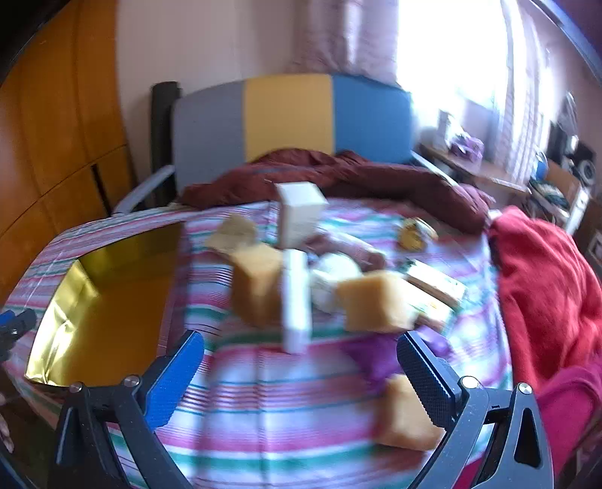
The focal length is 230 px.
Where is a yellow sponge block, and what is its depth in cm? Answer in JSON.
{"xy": [405, 418], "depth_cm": 14.2}
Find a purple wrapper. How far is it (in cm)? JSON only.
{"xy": [373, 354], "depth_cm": 19.7}
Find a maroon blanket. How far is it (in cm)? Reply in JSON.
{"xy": [339, 173], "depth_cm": 47.4}
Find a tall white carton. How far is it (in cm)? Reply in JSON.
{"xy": [301, 214], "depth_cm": 29.0}
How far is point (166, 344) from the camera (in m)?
0.164
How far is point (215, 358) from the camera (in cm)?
21.4
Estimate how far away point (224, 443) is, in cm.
14.3
